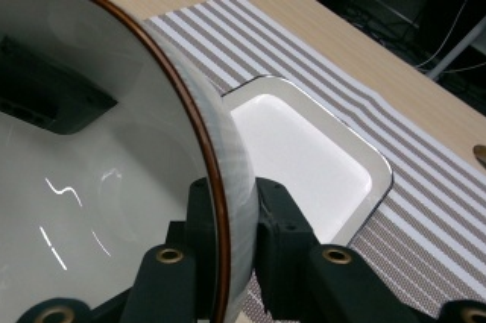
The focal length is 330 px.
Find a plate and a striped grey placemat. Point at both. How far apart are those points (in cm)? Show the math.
Plate: at (310, 155), depth ≈ 29.1 cm
Striped grey placemat: at (442, 238), depth ≈ 27.7 cm
Difference across the image ≈ 13.0 cm
Depth difference = 29.1 - 27.7 = 1.4 cm
Total distance = √(difference across the image² + depth difference²) = √(13.0² + 1.4²) = 13.1 cm
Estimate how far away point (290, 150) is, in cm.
28.8
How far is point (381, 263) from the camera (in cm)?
24.7
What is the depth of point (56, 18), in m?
0.088
